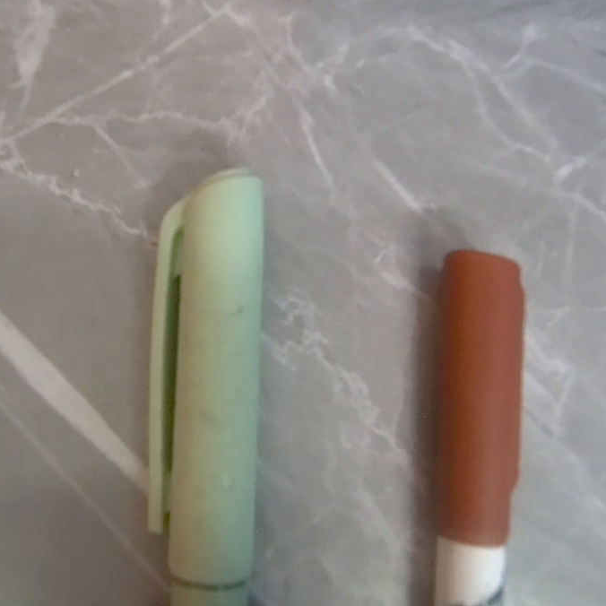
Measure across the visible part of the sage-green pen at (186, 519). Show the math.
Physical span: about 1.7 cm
Edge pixels: (148, 518), (252, 522)
Apparent span = sqrt((252 - 148)^2 + (522 - 518)^2) = 104 px
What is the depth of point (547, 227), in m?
0.104
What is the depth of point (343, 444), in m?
0.101
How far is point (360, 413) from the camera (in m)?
0.101
